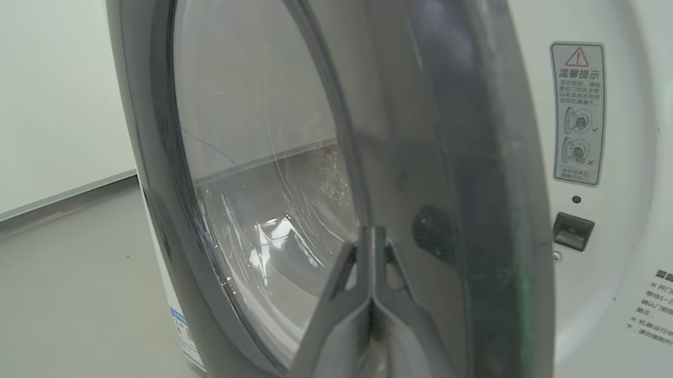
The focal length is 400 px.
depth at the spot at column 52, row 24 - 861 millimetres
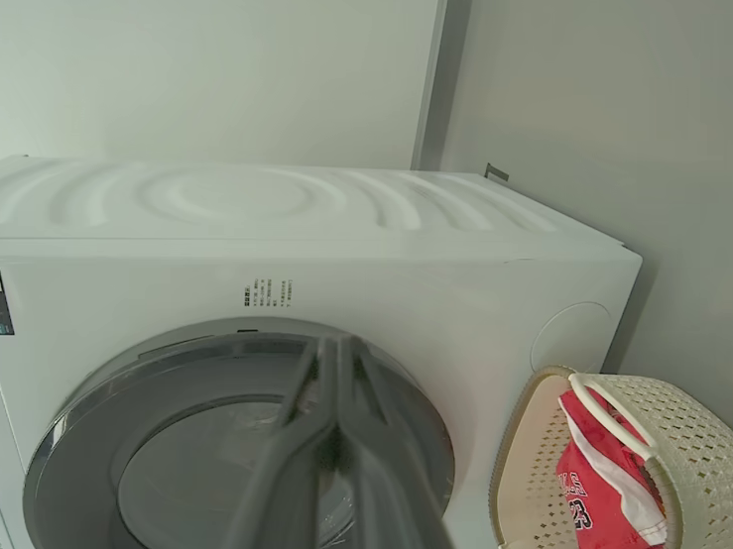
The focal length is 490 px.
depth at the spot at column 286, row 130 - 933 millimetres
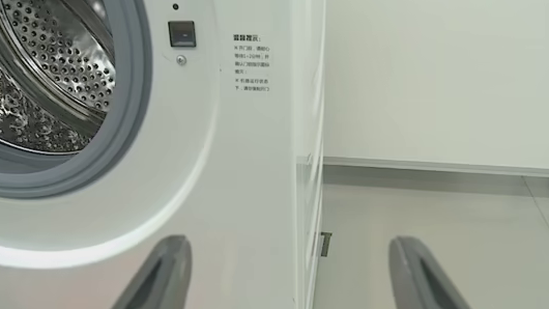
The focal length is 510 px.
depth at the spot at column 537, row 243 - 928 millimetres
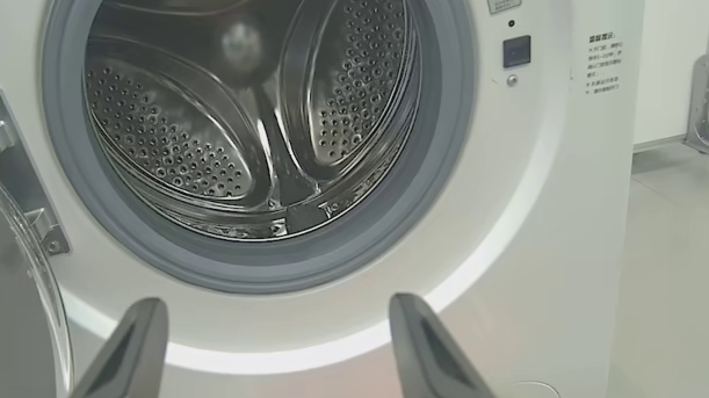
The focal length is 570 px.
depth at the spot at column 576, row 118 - 464 millimetres
